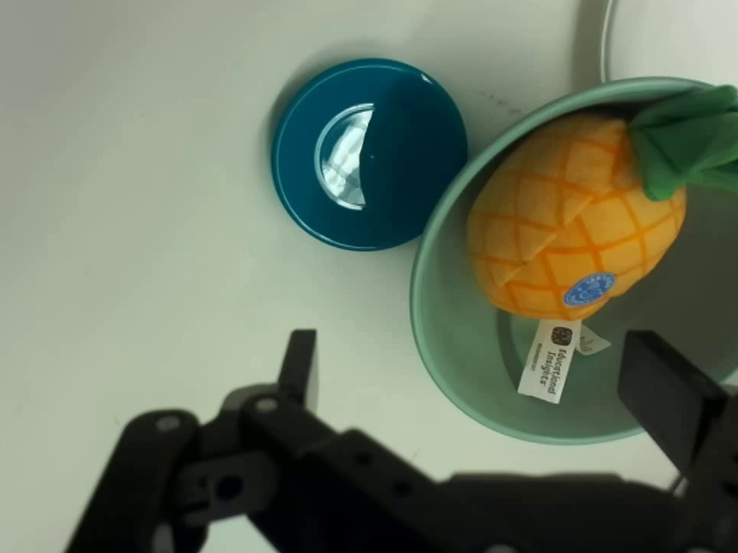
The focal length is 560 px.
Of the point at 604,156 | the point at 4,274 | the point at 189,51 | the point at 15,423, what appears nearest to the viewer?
the point at 604,156

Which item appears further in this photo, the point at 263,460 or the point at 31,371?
the point at 31,371

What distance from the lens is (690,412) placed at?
0.128 m

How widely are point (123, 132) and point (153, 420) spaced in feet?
0.708

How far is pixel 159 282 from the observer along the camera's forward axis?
1.039 ft

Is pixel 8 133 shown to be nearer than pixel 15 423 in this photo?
Yes

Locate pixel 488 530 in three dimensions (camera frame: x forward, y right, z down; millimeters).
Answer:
(75, 16, 34)

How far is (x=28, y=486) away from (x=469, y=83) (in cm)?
37.7

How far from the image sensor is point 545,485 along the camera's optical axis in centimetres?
9.6

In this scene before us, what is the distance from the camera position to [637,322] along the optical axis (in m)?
0.309

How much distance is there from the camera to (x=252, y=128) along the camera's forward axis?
0.284m

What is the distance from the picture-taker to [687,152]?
7.91 inches

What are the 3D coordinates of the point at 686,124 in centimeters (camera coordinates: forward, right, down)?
(20.7, 11.5, -5.5)

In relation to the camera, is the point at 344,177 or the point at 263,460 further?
the point at 344,177

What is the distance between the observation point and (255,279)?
1.053 ft

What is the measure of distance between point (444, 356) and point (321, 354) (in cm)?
10.6

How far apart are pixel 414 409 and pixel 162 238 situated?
19.0cm

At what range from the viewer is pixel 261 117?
0.282 metres

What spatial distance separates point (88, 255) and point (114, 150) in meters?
0.062

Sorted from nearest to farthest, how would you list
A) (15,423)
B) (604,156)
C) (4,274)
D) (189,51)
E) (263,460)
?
(263,460) < (604,156) < (189,51) < (4,274) < (15,423)

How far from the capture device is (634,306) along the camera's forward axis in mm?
312

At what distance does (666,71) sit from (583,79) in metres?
0.040

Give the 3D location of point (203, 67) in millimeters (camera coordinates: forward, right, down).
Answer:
(270, -80, -101)
